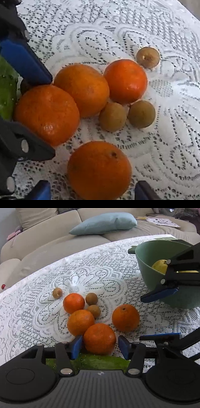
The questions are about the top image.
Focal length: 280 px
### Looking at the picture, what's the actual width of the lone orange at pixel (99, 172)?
Around 4.3cm across.

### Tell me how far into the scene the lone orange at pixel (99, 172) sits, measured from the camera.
The depth is 18.0cm.

